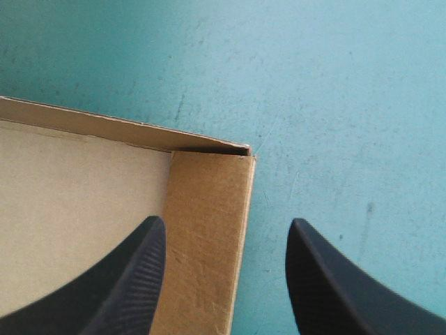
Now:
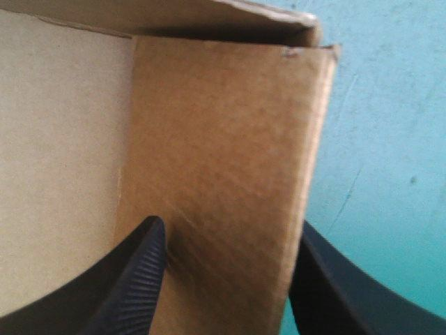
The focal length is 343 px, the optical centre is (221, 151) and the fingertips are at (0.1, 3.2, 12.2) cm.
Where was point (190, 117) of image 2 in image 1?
[201, 186]
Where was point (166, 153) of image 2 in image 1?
[188, 206]
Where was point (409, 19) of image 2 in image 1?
[324, 142]
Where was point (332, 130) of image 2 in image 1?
[286, 204]
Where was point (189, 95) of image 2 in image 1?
[201, 176]
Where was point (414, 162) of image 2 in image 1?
[340, 225]
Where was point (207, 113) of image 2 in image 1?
[209, 183]
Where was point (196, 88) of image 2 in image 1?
[204, 173]
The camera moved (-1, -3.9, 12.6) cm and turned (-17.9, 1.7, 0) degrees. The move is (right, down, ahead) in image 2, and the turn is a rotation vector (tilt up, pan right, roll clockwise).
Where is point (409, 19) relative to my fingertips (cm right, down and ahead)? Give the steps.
In image 1: (324, 142)
Lens distortion: small
Without the rotation = (324, 142) rotated by (17.9, -1.7, 0) degrees = (319, 31)
Parallax in x = 319 − 409 = -90 px
Pixels from centre = 319 − 221 = 98 px
Depth = (focal length × move right − pixels from centre × move ahead) ÷ parallax = (343 × (-1) − 98 × 12.6) ÷ (-90) = (-343 − 1234.8) ÷ (-90) = -1577.8 ÷ (-90) = 17.5 cm
Right of the camera ≈ 9.5 cm
Down from the camera ≈ -6.6 cm
From the fingertips = (right, down, depth) − fingertips = (9.5, -6.6, 17.5) − (0.1, 3.2, 12.2) = (9.4, -9.8, 5.3) cm
Is that point where the fingertips would close? no
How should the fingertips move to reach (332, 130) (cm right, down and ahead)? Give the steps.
In image 1: (286, 204)
Lens distortion: small
Without the rotation = (286, 204) rotated by (17.9, -1.7, 0) degrees = (275, 96)
Parallax in x = 275 − 332 = -57 px
Pixels from centre = 275 − 221 = 54 px
Depth = (focal length × move right − pixels from centre × move ahead) ÷ parallax = (343 × (-1) − 54 × 12.6) ÷ (-57) = (-343 − 680.4) ÷ (-57) = -1023.4 ÷ (-57) = 18.0 cm
Right of the camera = (x − centre x) × depth ÷ focal length = (332 − 221) × 18.0 ÷ 343 = 5.8 cm
Down from the camera = (y − centre y) × depth ÷ focal length = (130 − 151) × 18.0 ÷ 343 = -1.1 cm
From the fingertips = (right, down, depth) − fingertips = (5.8, -1.1, 18.0) − (0.1, 3.2, 12.2) = (5.7, -4.3, 5.8) cm
Is that point where the fingertips would close? no
